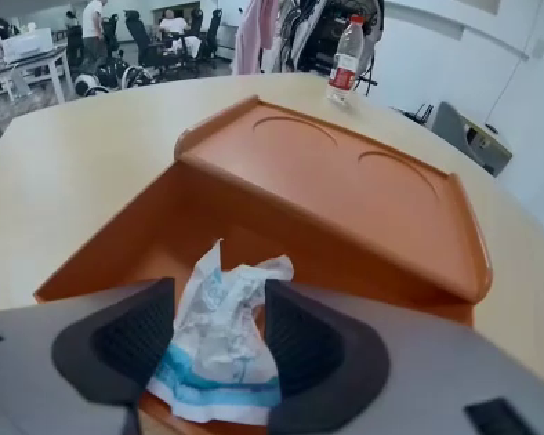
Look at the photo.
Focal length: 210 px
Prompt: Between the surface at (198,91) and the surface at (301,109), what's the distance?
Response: 249 millimetres

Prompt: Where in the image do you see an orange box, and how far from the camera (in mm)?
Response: (322,178), 156 millimetres

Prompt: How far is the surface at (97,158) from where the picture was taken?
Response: 202 millimetres

